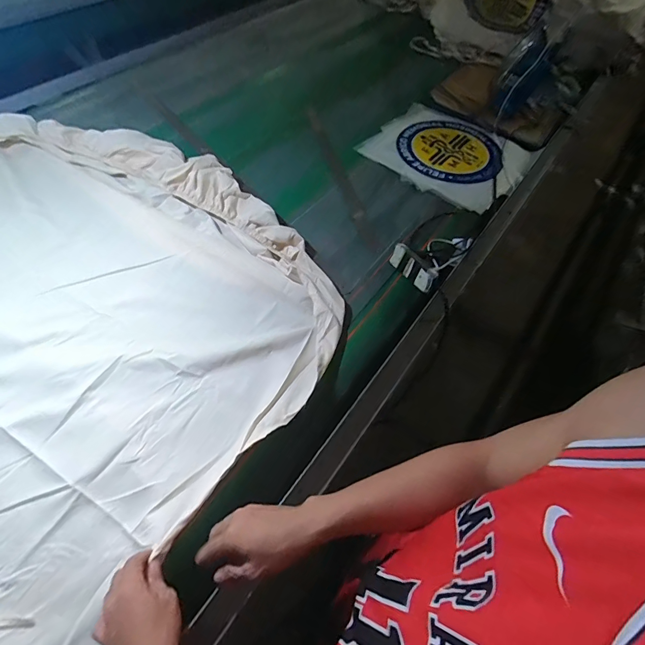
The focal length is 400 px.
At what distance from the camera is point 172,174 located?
0.938 metres

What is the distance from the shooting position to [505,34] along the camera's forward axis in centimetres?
129.1

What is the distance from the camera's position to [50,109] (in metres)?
1.207

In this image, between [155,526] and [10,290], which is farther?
[10,290]

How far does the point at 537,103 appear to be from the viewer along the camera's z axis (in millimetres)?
1230

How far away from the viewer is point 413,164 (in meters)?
1.060

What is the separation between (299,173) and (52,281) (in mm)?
843

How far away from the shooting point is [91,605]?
0.502 meters

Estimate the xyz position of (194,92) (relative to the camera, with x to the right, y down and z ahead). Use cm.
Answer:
(-43.4, -77.9, 135.2)

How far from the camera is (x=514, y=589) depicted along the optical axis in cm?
25.9

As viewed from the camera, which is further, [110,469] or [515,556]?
[110,469]

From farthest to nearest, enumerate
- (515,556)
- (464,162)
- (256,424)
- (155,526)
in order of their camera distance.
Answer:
(464,162) → (256,424) → (155,526) → (515,556)

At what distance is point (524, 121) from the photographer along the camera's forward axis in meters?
1.242

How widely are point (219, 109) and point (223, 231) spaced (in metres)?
0.749

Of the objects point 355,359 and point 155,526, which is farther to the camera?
point 355,359

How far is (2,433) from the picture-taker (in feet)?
2.001

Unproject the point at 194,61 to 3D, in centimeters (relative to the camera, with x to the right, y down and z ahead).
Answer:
(-41.6, -84.7, 129.5)

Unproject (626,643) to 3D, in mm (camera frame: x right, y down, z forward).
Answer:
(138, 145, 180)

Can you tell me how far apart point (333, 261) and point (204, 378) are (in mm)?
377

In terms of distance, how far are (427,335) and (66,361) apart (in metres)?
0.677

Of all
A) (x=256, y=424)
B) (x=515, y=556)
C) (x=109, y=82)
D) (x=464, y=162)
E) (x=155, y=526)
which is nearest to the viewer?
(x=515, y=556)

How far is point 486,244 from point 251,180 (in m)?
0.894

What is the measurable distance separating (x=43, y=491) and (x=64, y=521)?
0.057m
